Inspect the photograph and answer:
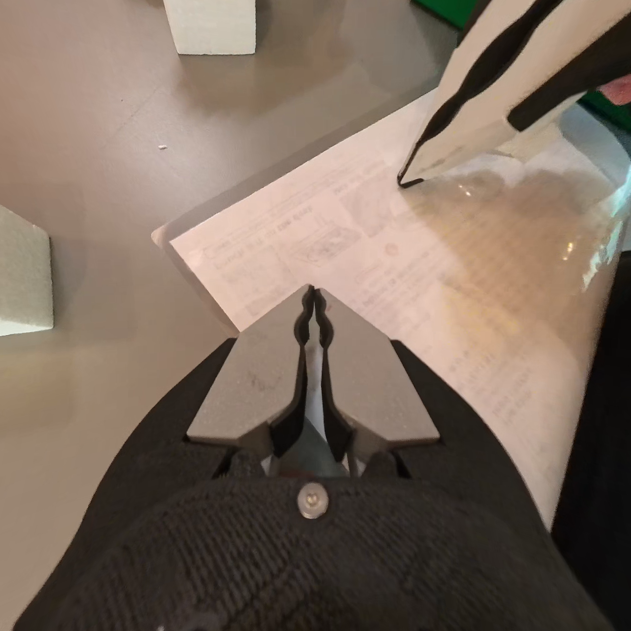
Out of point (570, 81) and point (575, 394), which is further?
point (575, 394)

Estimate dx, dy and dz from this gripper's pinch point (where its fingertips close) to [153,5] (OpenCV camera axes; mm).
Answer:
(-101, -180, 14)

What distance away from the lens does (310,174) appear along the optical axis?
167 mm

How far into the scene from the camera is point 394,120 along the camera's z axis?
0.615 feet

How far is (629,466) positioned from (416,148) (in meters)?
0.203

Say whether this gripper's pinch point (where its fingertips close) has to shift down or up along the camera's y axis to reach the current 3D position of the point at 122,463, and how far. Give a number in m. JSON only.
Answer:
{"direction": "down", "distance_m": 0.048}

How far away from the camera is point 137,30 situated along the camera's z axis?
0.162 meters

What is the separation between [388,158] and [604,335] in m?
0.187

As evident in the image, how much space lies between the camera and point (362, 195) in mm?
170

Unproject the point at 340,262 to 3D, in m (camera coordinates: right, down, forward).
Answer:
(0.015, -0.032, 0.158)

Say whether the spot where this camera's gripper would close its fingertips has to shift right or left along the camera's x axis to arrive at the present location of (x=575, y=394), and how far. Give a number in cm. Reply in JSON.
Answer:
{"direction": "right", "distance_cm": 16.4}

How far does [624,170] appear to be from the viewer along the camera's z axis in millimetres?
214

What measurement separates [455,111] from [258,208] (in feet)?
0.374

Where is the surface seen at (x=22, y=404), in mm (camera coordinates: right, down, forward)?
(-131, 39, 118)

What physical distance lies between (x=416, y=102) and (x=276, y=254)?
16.1 centimetres

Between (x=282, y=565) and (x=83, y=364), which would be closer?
(x=282, y=565)

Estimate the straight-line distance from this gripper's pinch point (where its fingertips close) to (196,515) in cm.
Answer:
11.8

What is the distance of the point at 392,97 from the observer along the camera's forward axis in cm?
19.1

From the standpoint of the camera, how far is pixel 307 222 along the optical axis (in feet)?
0.526

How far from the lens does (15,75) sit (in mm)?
142

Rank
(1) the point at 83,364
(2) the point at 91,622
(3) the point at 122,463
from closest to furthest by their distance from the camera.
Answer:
(2) the point at 91,622 < (3) the point at 122,463 < (1) the point at 83,364

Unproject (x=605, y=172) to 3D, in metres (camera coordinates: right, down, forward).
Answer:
(0.230, -0.113, 0.209)

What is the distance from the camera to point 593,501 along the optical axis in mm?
138

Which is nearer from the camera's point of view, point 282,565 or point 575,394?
point 282,565

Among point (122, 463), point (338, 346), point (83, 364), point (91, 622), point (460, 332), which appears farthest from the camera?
point (460, 332)

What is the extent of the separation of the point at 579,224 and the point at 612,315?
0.068 m

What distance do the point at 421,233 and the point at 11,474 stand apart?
0.238 meters
